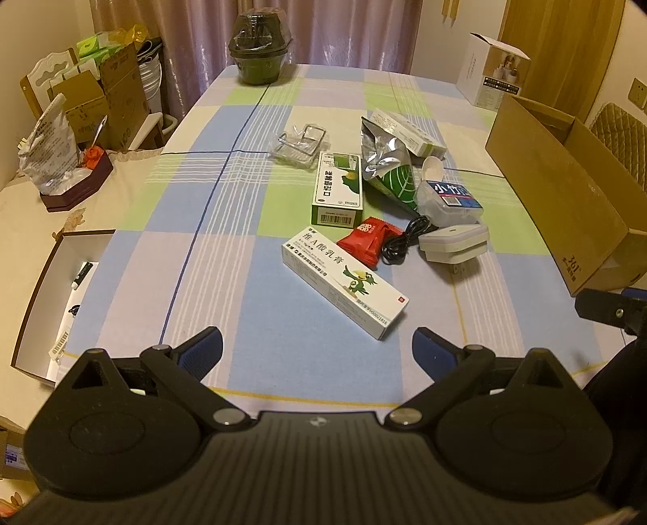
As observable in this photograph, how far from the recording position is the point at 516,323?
10.74 inches

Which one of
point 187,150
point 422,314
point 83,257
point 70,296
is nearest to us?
point 422,314

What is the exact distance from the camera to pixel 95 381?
7.1 cm

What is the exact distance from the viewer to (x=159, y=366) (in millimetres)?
79

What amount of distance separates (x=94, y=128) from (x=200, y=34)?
0.775 meters

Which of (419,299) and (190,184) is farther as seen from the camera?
(190,184)

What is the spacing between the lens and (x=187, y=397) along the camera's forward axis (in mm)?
66

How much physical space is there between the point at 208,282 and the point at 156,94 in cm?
149.5

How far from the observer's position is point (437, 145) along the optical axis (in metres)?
0.416

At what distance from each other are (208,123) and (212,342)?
48.4 centimetres

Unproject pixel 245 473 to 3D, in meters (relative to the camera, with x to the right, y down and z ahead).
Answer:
(-0.013, 0.039, 0.043)

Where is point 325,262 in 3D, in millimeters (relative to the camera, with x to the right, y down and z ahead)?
(6, 4, 279)

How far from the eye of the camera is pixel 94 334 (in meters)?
0.241

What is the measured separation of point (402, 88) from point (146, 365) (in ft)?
2.459

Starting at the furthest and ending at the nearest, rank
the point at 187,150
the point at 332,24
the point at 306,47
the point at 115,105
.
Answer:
the point at 306,47 > the point at 332,24 > the point at 115,105 > the point at 187,150

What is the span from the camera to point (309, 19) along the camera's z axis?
3.874 ft

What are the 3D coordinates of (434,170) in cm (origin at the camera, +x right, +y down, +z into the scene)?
(16.9, -12.9, 40.9)

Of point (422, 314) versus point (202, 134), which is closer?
point (422, 314)

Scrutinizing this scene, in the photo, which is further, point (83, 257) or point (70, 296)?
point (83, 257)

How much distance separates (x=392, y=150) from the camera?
36.9 cm

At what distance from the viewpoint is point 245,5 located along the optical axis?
104.9 centimetres

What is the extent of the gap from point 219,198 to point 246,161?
8.5 centimetres

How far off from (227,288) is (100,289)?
0.154 metres
